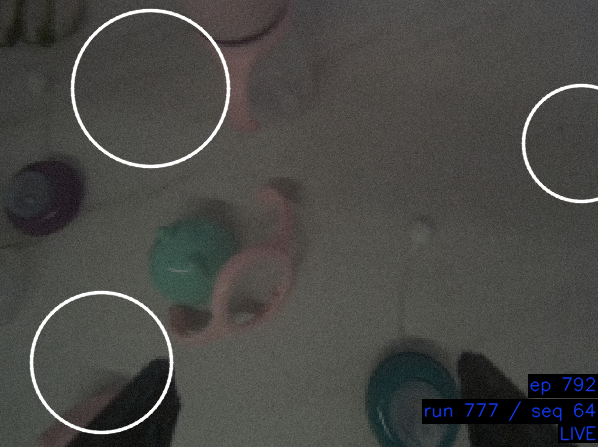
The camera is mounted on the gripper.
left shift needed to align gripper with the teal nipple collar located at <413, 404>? nope
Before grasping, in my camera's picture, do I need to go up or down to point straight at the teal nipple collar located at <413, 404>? down
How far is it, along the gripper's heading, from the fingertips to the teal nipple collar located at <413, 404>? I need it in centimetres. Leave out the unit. 9.3
